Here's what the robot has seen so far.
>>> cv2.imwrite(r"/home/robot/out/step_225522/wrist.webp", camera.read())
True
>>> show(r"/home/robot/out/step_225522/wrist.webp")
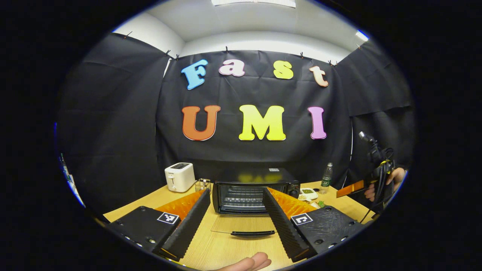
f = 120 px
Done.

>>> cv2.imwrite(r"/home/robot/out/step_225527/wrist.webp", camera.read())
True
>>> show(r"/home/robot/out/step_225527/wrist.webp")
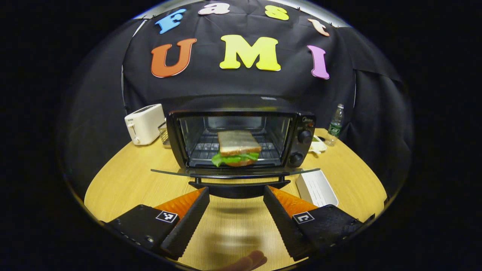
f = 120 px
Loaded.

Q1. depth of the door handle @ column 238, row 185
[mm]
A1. 141

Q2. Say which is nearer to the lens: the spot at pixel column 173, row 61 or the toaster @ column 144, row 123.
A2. toaster @ column 144, row 123

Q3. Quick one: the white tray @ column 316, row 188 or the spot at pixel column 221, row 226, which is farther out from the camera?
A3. white tray @ column 316, row 188

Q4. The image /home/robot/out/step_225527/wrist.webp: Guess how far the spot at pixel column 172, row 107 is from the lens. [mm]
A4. 595

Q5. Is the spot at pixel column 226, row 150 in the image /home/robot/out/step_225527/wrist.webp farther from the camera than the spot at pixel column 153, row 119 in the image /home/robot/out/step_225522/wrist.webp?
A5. no

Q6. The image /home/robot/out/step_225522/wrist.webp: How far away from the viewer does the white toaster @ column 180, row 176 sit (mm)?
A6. 550

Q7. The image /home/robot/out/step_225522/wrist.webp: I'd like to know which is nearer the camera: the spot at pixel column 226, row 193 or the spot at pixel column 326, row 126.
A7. spot at pixel column 226, row 193

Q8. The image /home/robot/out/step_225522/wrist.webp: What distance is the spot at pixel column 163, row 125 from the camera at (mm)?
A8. 827

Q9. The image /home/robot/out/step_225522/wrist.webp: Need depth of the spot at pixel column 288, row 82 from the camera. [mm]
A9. 835

